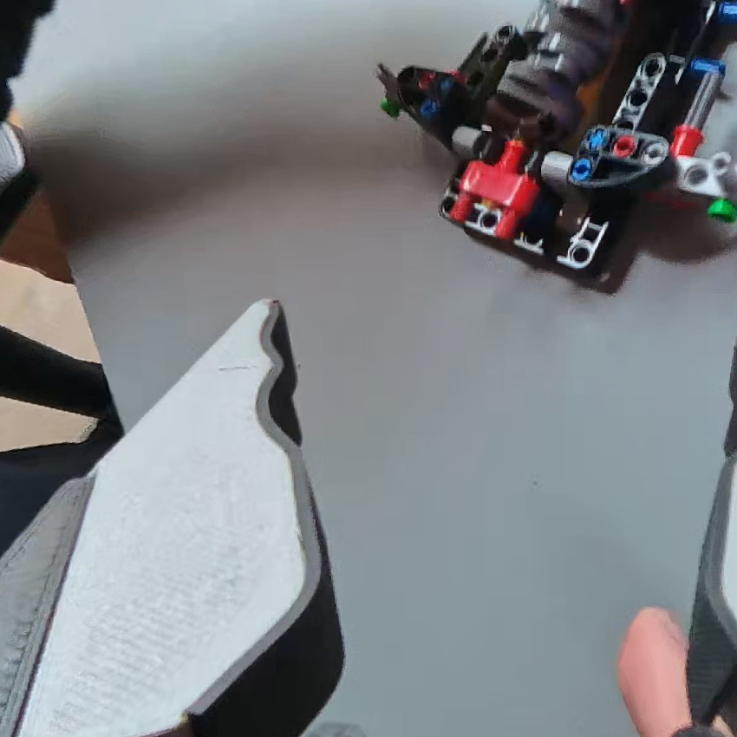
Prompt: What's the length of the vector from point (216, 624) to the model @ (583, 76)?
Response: Just about 15.4 cm.

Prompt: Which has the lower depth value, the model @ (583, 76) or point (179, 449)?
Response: Point (179, 449), I think.

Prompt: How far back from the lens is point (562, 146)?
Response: About 17.5 cm.

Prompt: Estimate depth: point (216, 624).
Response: Estimated at 7.4 cm.

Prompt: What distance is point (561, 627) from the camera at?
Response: 17.1 cm.

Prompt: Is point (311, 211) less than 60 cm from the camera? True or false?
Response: True.

